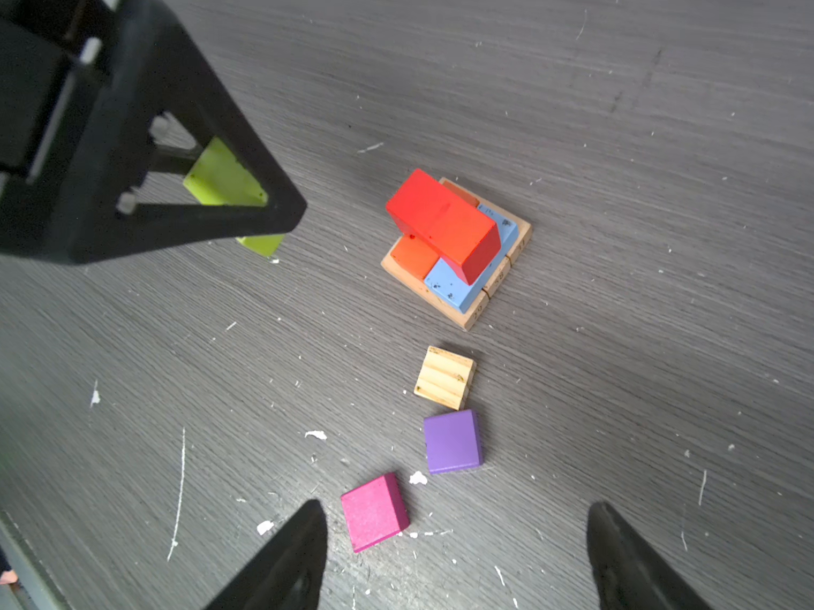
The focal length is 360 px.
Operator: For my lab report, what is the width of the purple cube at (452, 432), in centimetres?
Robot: 3.1cm
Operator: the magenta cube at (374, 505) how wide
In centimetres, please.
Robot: 3.2cm
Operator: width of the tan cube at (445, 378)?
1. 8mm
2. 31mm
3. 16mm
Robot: 2. 31mm
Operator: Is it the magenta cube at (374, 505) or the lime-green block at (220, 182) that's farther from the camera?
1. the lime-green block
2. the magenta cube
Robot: 2. the magenta cube
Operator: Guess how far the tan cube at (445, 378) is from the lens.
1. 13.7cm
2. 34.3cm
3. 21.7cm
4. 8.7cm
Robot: 3. 21.7cm
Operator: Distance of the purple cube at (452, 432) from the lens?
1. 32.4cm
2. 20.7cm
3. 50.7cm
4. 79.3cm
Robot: 2. 20.7cm
